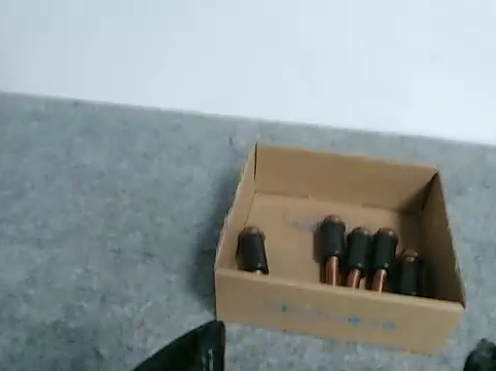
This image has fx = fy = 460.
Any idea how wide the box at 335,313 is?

6.3 inches

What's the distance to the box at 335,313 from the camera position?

11.8 inches

